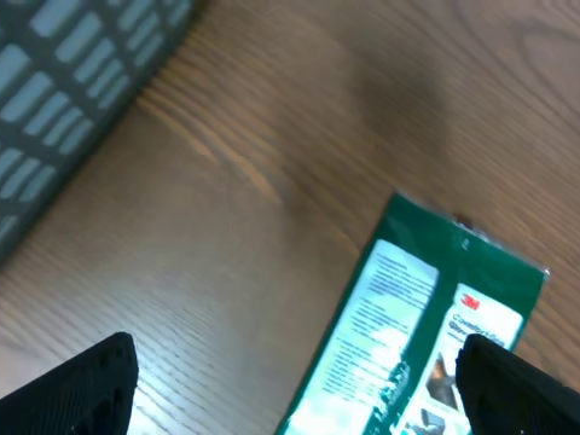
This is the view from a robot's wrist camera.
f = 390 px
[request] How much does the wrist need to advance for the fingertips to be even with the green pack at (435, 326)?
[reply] About 15.4 cm along the axis.
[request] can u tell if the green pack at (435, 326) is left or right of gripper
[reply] The green pack at (435, 326)? right.
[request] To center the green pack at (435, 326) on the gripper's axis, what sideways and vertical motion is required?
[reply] The gripper should go 10.4 cm to the right and 12.7 cm down.
